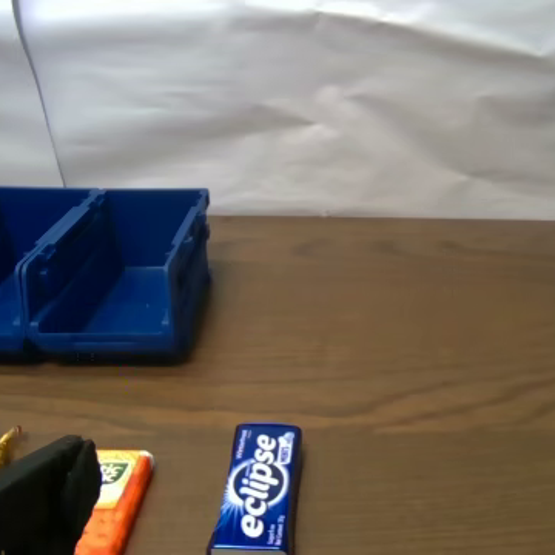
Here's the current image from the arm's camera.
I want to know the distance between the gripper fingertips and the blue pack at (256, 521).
17.4 cm
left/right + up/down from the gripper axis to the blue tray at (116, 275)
21.6 cm left, then 14.3 cm down
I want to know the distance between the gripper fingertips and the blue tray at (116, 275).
42.8 cm
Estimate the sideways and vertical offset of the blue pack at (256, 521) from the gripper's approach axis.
4.3 cm left, then 14.5 cm down
